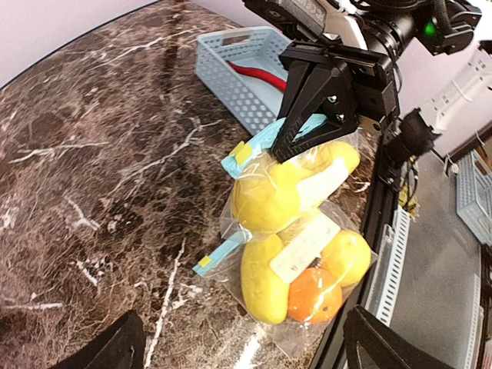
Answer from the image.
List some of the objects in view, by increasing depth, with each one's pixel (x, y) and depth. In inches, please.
orange fruit: [315, 297], 11.0 in
yellow mango: [265, 296], 11.0 in
gray plastic basket: [255, 103], 15.7 in

